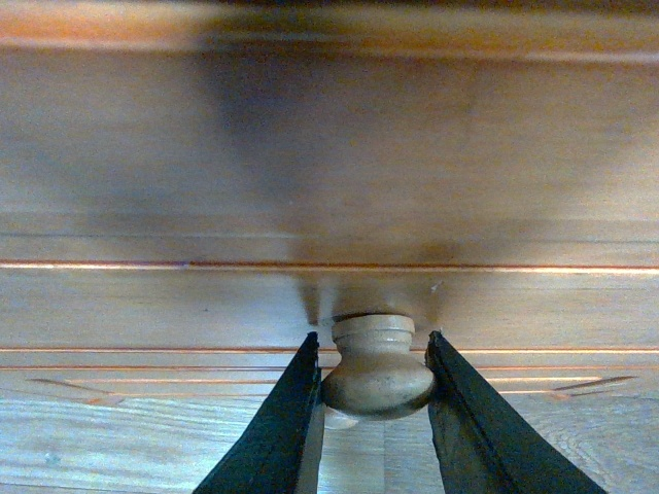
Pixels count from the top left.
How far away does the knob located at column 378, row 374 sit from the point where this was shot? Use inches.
3.1 inches
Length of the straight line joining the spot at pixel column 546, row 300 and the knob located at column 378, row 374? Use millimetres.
36 millimetres
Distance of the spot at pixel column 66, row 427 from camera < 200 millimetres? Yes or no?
no
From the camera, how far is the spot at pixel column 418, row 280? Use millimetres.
73 millimetres
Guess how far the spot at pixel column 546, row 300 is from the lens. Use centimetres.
8.0 centimetres
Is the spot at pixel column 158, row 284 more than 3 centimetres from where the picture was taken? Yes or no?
yes
